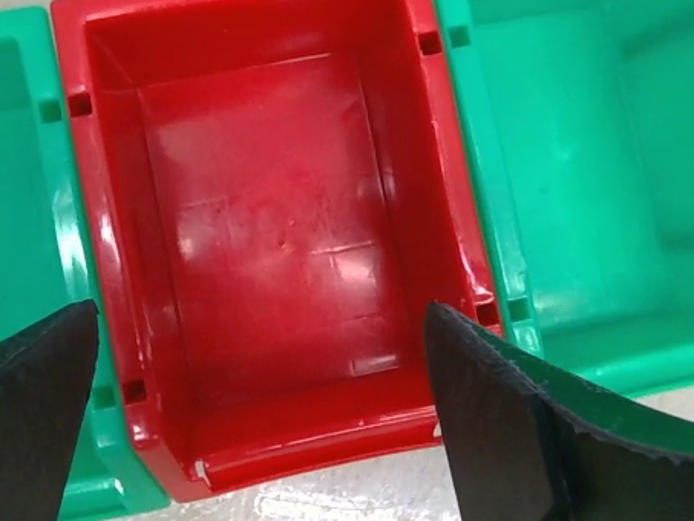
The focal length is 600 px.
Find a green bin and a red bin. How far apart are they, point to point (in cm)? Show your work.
Green bin: at (607, 32), depth: about 27.2 cm
Red bin: at (267, 124), depth: about 26.4 cm
Gap in the image plane: about 16.2 cm
Depth gap = 27.2 - 26.4 = 0.8 cm
Straight-line distance = sqrt(gap in the image plane^2 + depth gap^2) = sqrt(16.2^2 + 0.8^2) = 16.2 cm
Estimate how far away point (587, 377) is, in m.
0.225
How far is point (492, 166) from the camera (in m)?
0.190
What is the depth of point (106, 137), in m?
0.189
